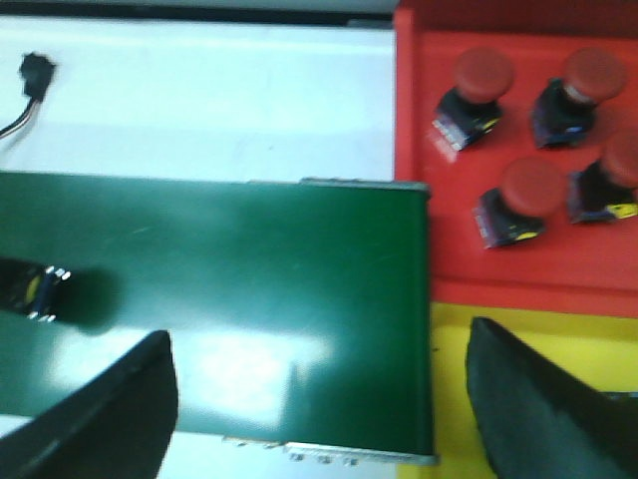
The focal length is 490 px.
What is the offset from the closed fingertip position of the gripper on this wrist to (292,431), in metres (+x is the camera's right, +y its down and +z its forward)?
(-0.015, 0.075, 0.143)

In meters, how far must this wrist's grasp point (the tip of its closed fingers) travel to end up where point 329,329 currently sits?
0.16

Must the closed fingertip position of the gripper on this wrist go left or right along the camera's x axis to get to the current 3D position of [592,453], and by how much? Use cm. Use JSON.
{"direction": "right", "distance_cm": 3.5}

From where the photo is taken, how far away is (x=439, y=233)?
0.35 metres

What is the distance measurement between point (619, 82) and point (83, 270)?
0.34 m

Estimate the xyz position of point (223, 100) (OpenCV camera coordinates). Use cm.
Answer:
(-7.5, -10.4, 40.0)

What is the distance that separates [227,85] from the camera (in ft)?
1.33

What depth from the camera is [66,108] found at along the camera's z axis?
1.322ft

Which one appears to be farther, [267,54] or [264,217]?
[267,54]

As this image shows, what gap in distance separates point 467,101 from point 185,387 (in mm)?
249

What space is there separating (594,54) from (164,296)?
304 mm

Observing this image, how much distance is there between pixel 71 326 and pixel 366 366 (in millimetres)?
167

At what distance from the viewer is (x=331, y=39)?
0.41 metres

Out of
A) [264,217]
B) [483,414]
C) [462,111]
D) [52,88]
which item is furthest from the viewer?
[52,88]

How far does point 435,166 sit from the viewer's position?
370 millimetres

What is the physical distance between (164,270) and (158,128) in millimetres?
154

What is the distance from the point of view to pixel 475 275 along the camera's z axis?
1.126 feet

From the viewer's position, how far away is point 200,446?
32.4 centimetres

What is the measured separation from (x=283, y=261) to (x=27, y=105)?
0.27 m

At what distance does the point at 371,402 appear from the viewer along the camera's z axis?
26.3cm

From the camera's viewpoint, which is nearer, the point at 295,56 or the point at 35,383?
the point at 35,383

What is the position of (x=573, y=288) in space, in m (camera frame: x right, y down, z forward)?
(0.173, 0.041, 0.333)

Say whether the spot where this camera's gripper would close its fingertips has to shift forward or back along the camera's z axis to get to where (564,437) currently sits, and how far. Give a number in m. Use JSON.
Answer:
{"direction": "back", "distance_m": 0.041}

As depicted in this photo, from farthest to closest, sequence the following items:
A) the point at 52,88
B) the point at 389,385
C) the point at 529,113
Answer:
the point at 52,88 → the point at 529,113 → the point at 389,385

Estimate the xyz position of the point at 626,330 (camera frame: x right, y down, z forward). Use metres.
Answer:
(0.200, 0.066, 0.319)

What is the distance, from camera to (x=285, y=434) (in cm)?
25.9

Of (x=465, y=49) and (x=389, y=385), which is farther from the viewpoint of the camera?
(x=465, y=49)
